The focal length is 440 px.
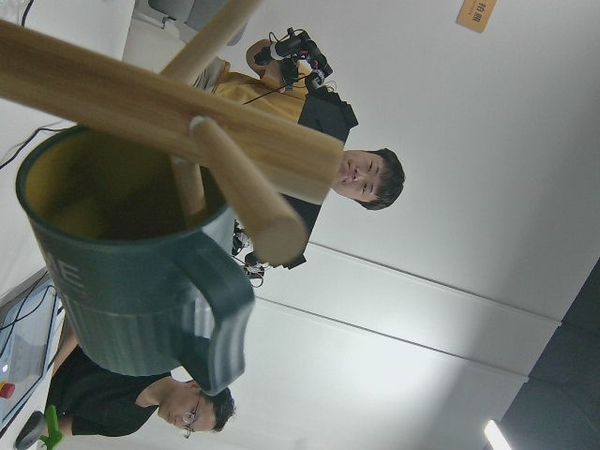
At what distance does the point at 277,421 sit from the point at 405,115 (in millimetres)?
2047

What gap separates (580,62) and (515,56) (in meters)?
0.359

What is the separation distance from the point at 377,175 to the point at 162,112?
1.206 m

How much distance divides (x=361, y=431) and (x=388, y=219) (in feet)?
4.812

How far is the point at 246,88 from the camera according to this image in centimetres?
145.3

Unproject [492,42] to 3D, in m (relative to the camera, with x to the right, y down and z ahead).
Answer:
(0.969, -0.933, 2.194)

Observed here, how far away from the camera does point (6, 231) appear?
73.4 cm

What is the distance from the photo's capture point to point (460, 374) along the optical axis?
2.800 meters

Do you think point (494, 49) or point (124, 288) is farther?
point (494, 49)

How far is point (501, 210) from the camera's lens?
247.7cm

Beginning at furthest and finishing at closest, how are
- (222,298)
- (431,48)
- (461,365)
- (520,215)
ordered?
(461,365) > (520,215) > (431,48) > (222,298)

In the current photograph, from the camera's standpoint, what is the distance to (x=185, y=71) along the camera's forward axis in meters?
0.151

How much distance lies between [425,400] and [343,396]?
54.2 cm

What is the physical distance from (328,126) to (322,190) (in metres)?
0.870

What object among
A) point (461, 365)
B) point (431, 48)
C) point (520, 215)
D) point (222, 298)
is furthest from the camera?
point (461, 365)

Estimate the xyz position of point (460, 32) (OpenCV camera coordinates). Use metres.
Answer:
(0.800, -0.975, 2.174)

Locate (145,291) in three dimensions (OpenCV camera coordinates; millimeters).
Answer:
(-54, 22, 153)

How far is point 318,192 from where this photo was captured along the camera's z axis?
0.492 ft

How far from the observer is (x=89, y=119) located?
137mm

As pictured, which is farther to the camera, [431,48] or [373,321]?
[373,321]

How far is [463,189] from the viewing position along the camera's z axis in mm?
2428

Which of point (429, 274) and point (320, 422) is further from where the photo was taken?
point (320, 422)

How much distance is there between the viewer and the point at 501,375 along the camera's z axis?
2.821 meters
